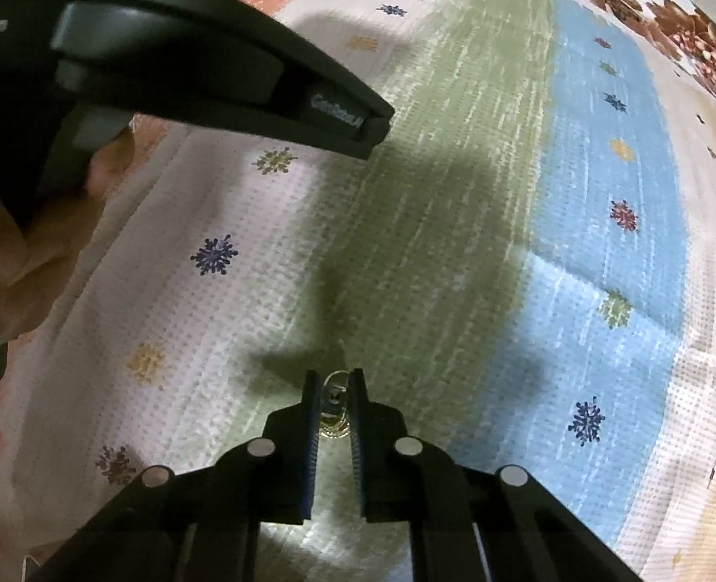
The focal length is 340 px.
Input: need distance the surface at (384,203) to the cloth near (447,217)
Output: Roughly 3.0 cm
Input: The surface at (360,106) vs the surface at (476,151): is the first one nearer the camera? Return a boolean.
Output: True
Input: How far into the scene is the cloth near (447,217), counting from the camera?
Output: Roughly 15.2 cm
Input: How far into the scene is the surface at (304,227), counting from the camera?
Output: Roughly 15.2 cm
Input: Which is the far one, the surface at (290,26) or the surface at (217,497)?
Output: The surface at (290,26)
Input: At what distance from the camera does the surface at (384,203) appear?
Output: Roughly 15.5 cm
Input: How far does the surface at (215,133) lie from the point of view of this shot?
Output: Roughly 17.3 cm
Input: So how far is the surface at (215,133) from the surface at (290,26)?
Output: Roughly 12.3 cm
